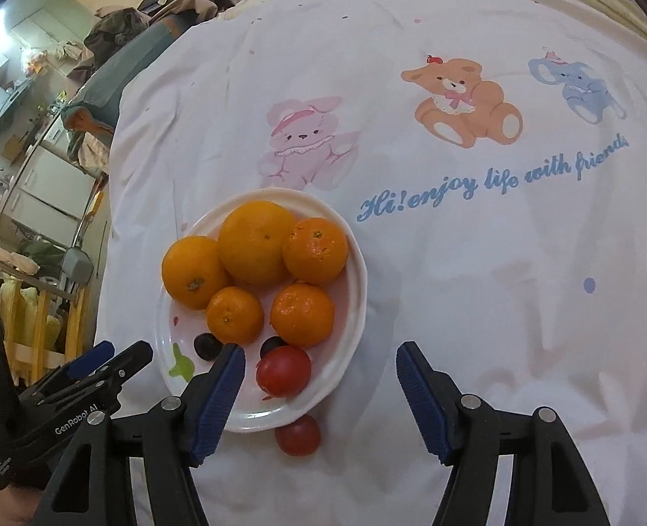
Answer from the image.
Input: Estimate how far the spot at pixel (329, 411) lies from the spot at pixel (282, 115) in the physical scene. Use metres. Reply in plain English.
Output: The spot at pixel (282, 115) and the spot at pixel (329, 411) are 0.304 m apart.
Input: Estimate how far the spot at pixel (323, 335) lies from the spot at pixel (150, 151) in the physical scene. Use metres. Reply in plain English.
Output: The spot at pixel (150, 151) and the spot at pixel (323, 335) are 0.399 m apart.
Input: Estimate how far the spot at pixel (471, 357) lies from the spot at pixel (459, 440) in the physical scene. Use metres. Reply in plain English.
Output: The spot at pixel (459, 440) and the spot at pixel (471, 357) are 0.097 m apart.
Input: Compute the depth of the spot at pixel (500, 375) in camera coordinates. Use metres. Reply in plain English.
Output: The spot at pixel (500, 375) is at a depth of 0.133 m.
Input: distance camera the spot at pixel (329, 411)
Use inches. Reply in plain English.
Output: The camera is separated from the spot at pixel (329, 411) by 6.6 in.
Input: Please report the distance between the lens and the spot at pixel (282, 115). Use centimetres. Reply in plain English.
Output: Relative to the camera, the spot at pixel (282, 115) sits at a depth of 29.5 cm.
